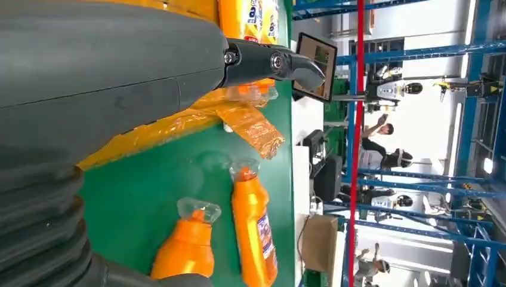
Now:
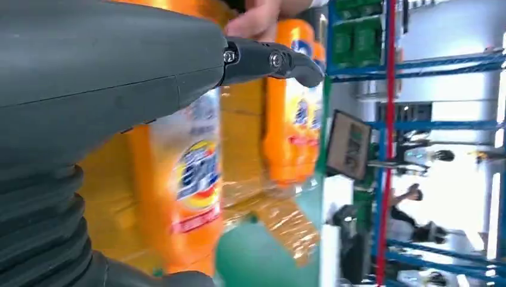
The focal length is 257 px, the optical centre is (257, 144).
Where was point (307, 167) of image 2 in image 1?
hidden
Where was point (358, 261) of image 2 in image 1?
[330, 182]
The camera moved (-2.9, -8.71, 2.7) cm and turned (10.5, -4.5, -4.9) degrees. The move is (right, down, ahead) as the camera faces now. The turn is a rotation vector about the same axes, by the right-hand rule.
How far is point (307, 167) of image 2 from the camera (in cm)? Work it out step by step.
In image 1: hidden, so can't triangulate
Depth: about 50.1 cm
